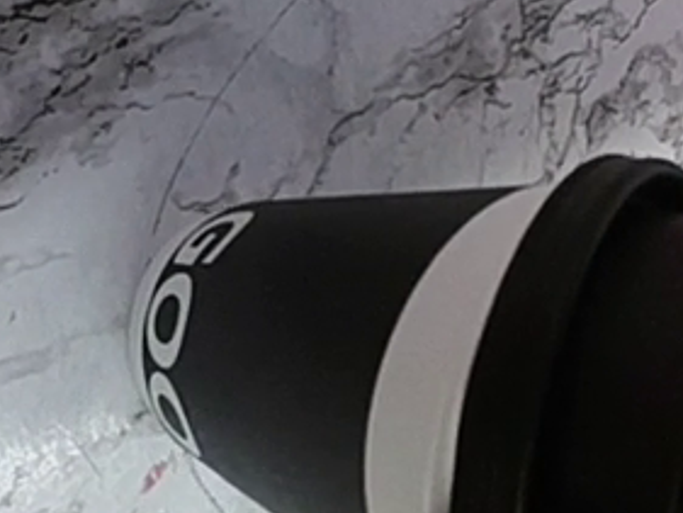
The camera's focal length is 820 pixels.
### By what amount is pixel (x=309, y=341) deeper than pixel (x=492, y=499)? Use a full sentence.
How much farther pixel (x=309, y=341) is than pixel (x=492, y=499) from the camera: 3.2 centimetres.

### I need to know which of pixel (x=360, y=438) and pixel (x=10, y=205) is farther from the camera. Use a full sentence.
Comparing how far pixel (x=360, y=438) and pixel (x=10, y=205) are from the camera, the farther is pixel (x=10, y=205).

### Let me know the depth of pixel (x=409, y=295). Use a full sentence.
From where the picture was taken, pixel (x=409, y=295) is about 11.5 centimetres away.

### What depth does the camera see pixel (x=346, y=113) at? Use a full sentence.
In camera coordinates, pixel (x=346, y=113) has a depth of 22.3 centimetres.

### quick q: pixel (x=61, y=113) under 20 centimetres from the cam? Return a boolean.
true

